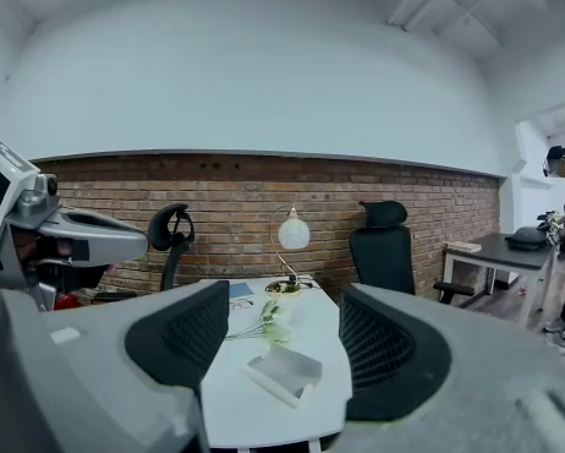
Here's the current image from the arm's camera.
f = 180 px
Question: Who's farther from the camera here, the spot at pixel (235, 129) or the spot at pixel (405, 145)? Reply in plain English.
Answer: Of the spot at pixel (235, 129) and the spot at pixel (405, 145), the one with the larger depth is the spot at pixel (405, 145).

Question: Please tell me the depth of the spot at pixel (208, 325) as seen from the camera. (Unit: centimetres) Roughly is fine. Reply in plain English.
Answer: The distance from the camera to the spot at pixel (208, 325) comes out to 8 cm.

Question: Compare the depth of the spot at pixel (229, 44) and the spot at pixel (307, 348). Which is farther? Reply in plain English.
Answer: Ranking the spot at pixel (229, 44) and the spot at pixel (307, 348) by depth, the farther comes out as the spot at pixel (229, 44).

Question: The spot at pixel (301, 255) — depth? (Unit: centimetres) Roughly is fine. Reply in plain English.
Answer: The spot at pixel (301, 255) sits 109 cm from the camera.

